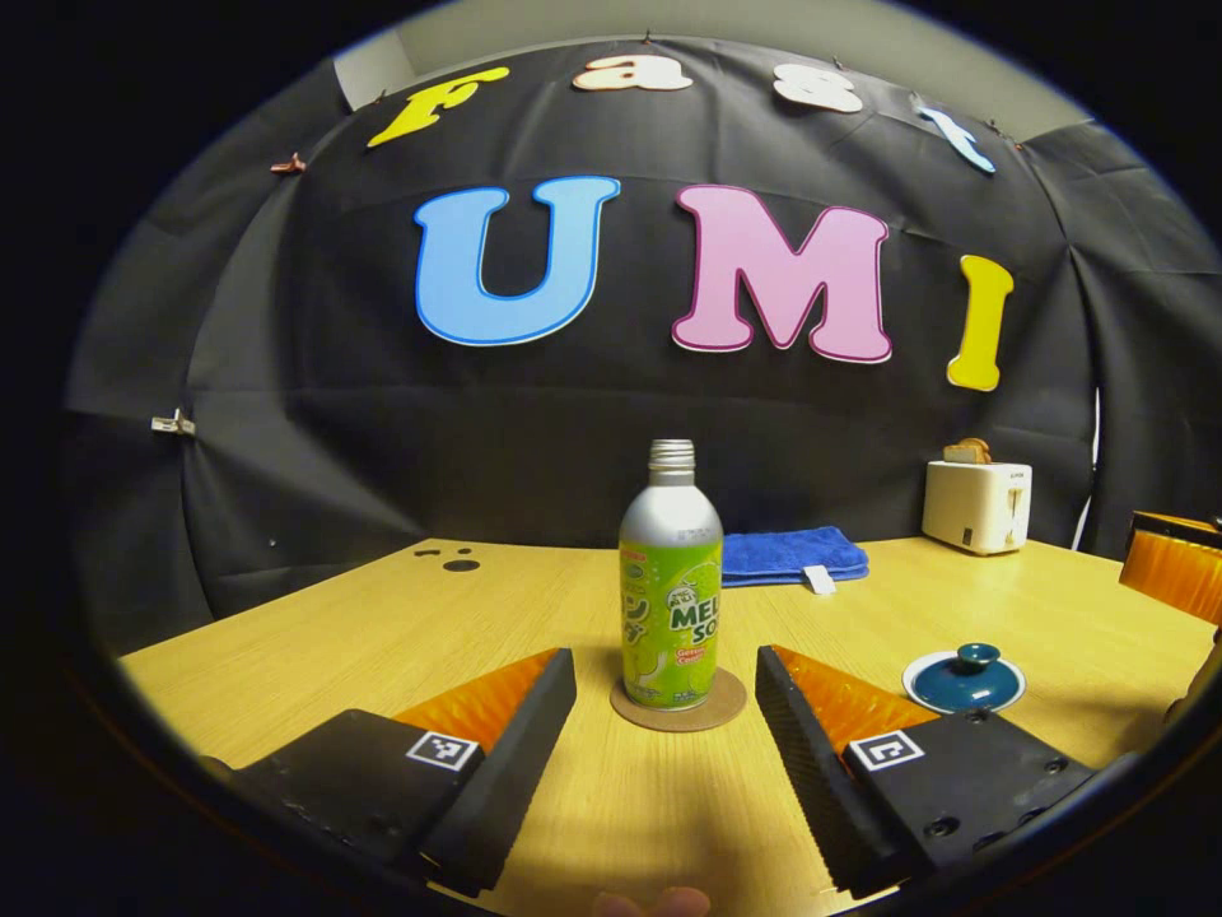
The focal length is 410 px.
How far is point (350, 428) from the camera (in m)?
0.510
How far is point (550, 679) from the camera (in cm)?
11.7
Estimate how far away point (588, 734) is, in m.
0.191
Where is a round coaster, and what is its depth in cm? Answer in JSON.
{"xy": [681, 721], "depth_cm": 20.4}
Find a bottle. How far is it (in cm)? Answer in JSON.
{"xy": [670, 591], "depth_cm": 20.1}
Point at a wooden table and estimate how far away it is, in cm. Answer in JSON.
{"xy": [362, 637], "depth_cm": 26.3}
